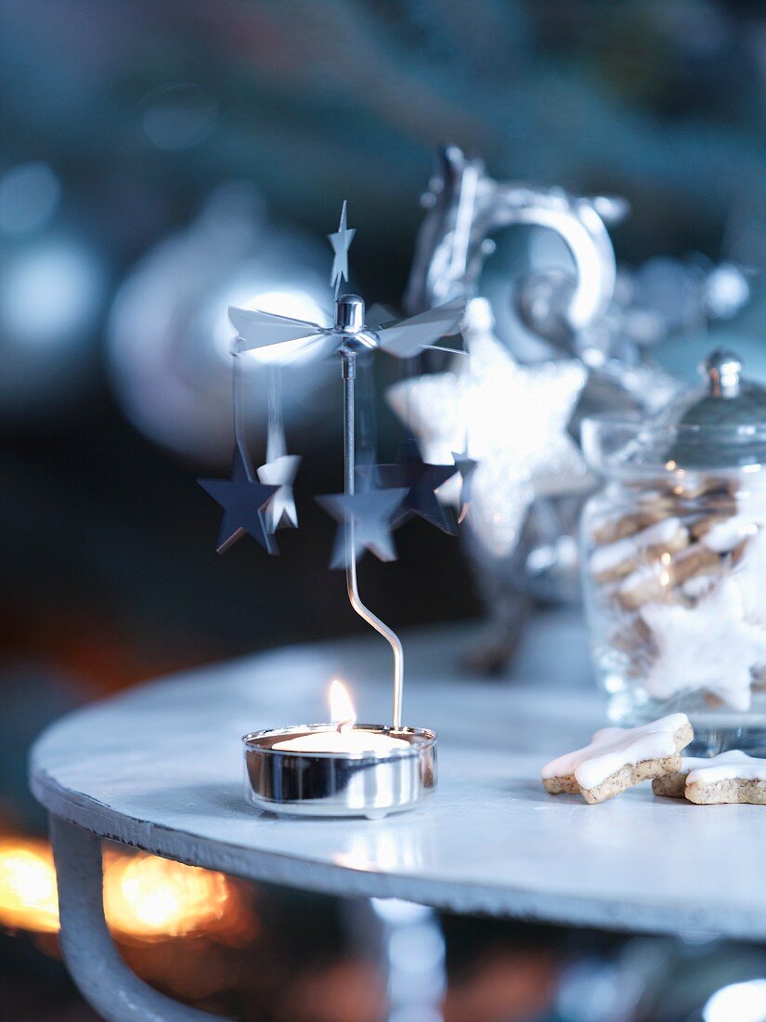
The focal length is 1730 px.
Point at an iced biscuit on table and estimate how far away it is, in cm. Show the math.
Location: (620, 758)
Edge pixels: (544, 787), (692, 732)
Apparent span = sqrt((692 - 544)**2 + (787 - 732)**2) = 158 px
True span ~ 4.4 cm
Depth = focal length * true span / apparent span = 1730 * 4.4 / 158 = 48.2 cm
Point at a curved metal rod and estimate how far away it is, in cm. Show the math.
Location: (350, 539)
Edge pixels: (341, 355), (396, 726)
Apparent span = sqrt((396 - 341)**2 + (726 - 355)**2) = 375 px
True span ~ 10.6 cm
Depth = focal length * true span / apparent span = 1730 * 10.6 / 375 = 48.9 cm
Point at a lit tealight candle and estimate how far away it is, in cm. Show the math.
Location: (343, 732)
Edge pixels: (273, 745), (408, 742)
Apparent span = sqrt((408 - 273)**2 + (745 - 742)**2) = 135 px
True span ~ 3.8 cm
Depth = focal length * true span / apparent span = 1730 * 3.8 / 135 = 48.7 cm
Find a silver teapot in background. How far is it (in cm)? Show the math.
Location: (552, 326)
Edge pixels: (499, 670), (557, 191)
Apparent span = sqrt((557 - 499)**2 + (670 - 191)**2) = 482 px
True span ~ 20.1 cm
Depth = focal length * true span / apparent span = 1730 * 20.1 / 482 = 72.1 cm
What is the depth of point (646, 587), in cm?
54.4
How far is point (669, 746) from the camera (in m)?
0.485
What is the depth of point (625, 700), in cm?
56.6
